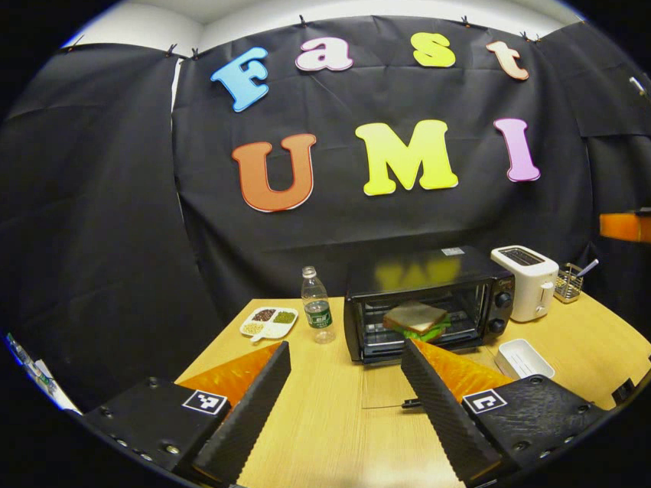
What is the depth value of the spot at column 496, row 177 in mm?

about 678 millimeters

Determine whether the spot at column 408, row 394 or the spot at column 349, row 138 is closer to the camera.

the spot at column 408, row 394

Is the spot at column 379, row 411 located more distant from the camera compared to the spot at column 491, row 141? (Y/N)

N

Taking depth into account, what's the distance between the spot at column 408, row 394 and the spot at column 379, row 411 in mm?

about 64 millimeters

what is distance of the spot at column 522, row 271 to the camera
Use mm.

about 404 millimeters

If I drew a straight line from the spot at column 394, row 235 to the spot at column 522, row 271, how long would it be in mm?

about 438 millimeters

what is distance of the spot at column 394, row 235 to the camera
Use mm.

about 777 millimeters

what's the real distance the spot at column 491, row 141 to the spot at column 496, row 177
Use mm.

about 160 millimeters

